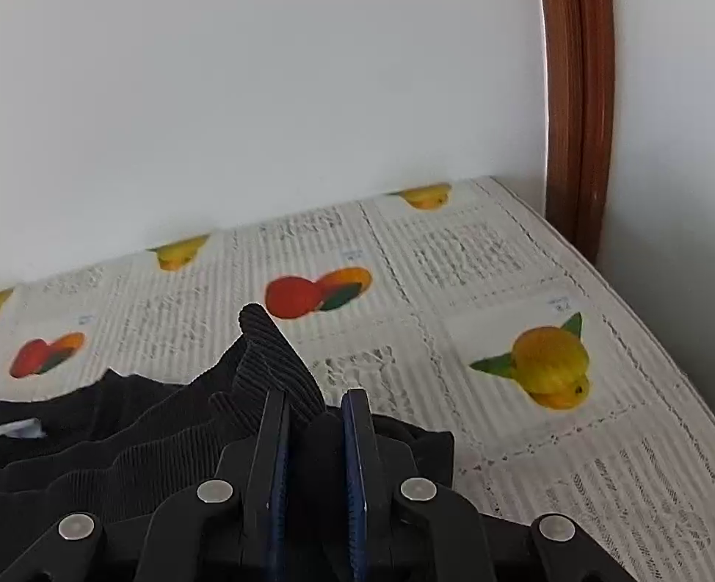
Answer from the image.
What is the true 3D distance from the surface at (501, 448) to the surface at (175, 300) in cm? Answer: 27.5 cm.
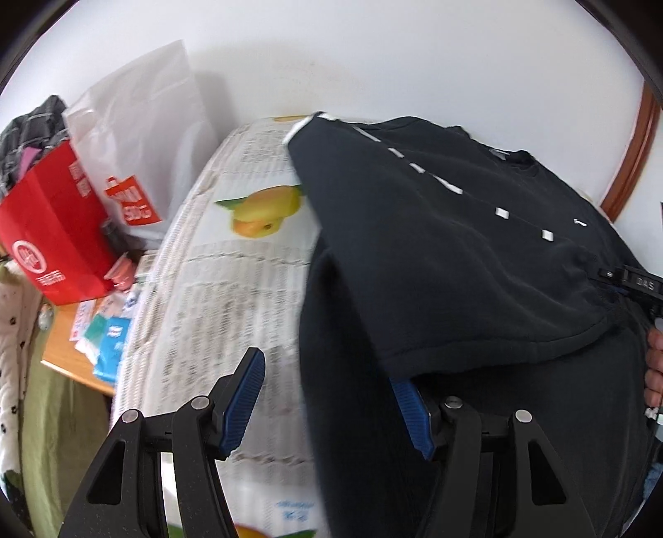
What is the true 3D distance from the surface at (182, 202) to the surface at (422, 443) in cm? Answer: 39.0 cm.
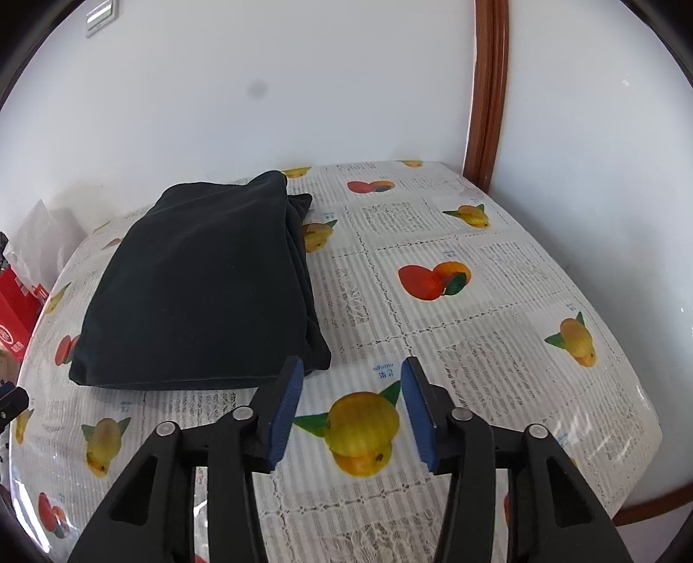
What is the true 3D distance from the surface at (397, 408) to the surface at (452, 139) in cm? Answer: 59.4 cm.
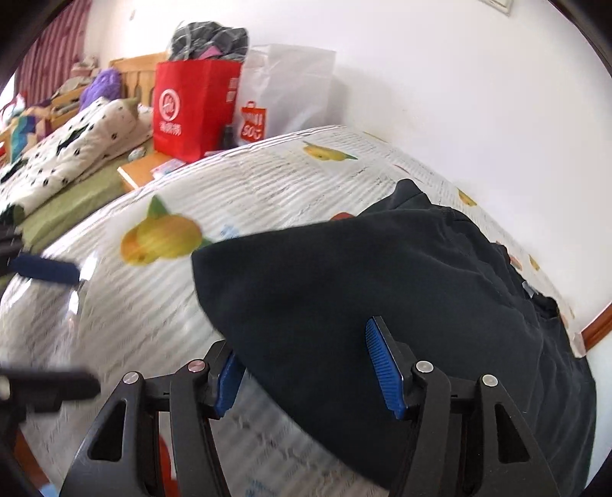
What is the true 3D distance from the surface at (132, 142) to the surface at (314, 429) in cm? Answer: 100.4 cm.
